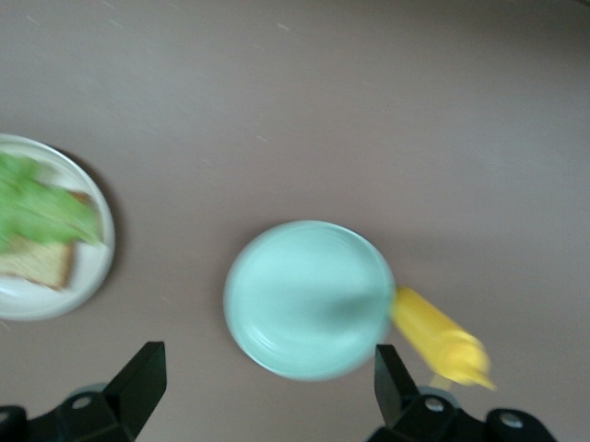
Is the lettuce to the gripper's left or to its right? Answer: Left.
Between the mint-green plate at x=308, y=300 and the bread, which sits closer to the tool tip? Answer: The mint-green plate.
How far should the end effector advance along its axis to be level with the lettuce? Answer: Approx. 0.223 m.
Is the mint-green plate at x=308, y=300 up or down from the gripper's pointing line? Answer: Down.
